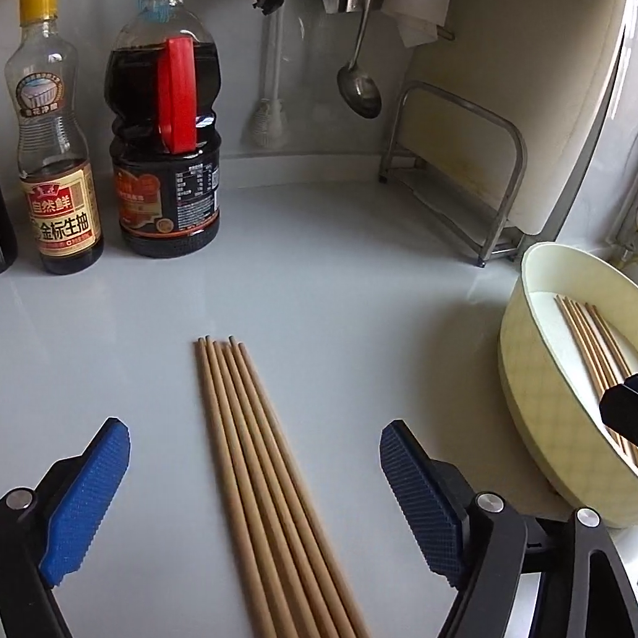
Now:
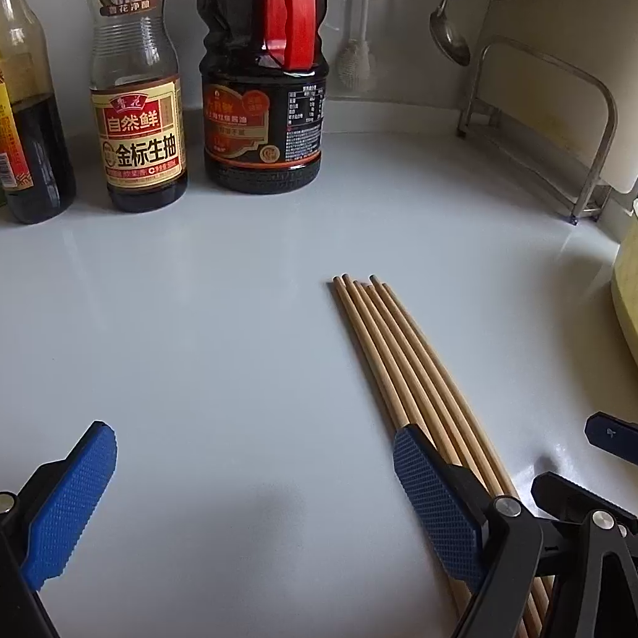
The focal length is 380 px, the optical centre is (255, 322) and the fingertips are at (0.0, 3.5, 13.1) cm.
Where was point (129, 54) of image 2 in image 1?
[46, 146]
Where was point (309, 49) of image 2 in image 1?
[191, 134]
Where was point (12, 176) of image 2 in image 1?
out of view
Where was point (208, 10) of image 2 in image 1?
[110, 100]
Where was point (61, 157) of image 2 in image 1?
[3, 221]
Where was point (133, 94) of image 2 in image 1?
[49, 183]
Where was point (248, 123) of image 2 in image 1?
[144, 201]
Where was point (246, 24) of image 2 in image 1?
[140, 114]
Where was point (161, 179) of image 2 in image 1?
[77, 249]
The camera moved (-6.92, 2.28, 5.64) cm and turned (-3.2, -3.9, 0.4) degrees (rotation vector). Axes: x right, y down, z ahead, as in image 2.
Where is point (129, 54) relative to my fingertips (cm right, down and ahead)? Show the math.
Same point in image 1: (46, 146)
Lens distortion: too large to triangulate
Depth by eye ≈ 19.3 cm
Right of the camera ≈ -8.3 cm
Down from the camera ≈ -17.6 cm
Offset = (right, down, depth) - fingertips = (-8.3, -17.6, 19.3) - (0.0, 3.5, 13.1) = (-8.3, -21.1, 6.2) cm
Would closing now pinch that exact spot? no
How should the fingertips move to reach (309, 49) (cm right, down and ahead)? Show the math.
Same point in image 1: (191, 134)
Lens distortion: too large to triangulate
Depth by eye ≈ 20.8 cm
Right of the camera ≈ 3.7 cm
Down from the camera ≈ -18.6 cm
Offset = (right, down, depth) - fingertips = (3.7, -18.6, 20.8) - (0.0, 3.5, 13.1) = (3.7, -22.1, 7.7) cm
Would closing now pinch that exact spot? no
